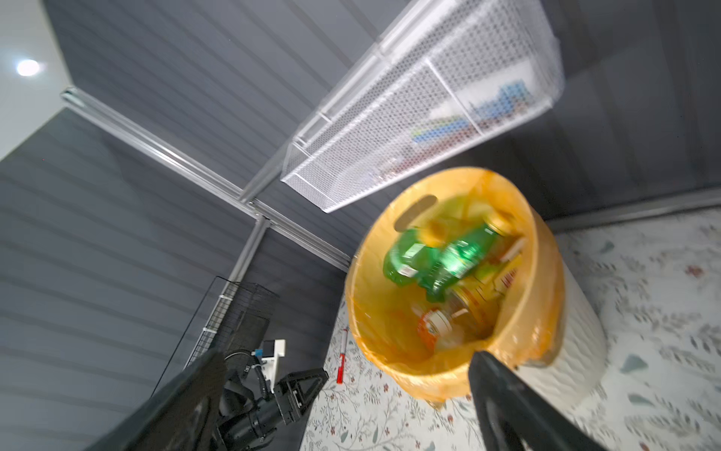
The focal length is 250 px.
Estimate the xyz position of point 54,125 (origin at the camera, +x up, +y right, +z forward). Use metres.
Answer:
(0.223, -0.735, 0.632)

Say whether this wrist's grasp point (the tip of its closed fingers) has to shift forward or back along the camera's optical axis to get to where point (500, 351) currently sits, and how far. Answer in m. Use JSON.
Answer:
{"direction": "forward", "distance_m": 0.118}

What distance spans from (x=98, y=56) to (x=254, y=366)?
0.682m

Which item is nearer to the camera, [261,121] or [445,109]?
[445,109]

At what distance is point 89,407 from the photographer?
562mm

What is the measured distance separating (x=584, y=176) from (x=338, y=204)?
0.422 meters

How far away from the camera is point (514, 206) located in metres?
0.270

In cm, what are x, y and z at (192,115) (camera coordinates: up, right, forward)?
(22.9, -36.0, 58.9)

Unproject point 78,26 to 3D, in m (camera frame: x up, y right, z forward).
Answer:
(0.344, -0.508, 0.476)

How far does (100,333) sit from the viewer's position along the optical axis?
0.597m

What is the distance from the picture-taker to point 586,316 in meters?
0.312

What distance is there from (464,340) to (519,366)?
82 millimetres

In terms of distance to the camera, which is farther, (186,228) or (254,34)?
(186,228)

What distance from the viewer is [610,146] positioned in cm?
37.2

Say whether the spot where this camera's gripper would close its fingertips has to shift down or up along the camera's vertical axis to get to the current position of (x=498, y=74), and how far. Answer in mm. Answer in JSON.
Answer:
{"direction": "up", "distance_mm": 183}

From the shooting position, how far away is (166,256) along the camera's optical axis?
702 millimetres

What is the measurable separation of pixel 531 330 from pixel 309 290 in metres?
0.792

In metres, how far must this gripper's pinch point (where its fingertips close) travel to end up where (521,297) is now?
0.191

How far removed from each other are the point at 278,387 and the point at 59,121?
0.817 metres

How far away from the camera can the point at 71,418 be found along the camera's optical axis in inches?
21.42

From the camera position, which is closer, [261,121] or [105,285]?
[261,121]

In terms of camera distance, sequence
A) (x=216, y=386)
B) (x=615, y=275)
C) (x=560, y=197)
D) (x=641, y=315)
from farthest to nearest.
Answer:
1. (x=560, y=197)
2. (x=615, y=275)
3. (x=641, y=315)
4. (x=216, y=386)

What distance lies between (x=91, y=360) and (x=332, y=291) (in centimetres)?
66.9

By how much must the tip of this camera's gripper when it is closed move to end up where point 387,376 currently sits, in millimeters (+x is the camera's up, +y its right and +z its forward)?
(-314, 100, 534)

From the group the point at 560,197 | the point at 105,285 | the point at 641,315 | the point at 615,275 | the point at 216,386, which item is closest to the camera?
the point at 216,386

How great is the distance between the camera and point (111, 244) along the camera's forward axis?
2.112 feet

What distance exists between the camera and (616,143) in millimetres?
365
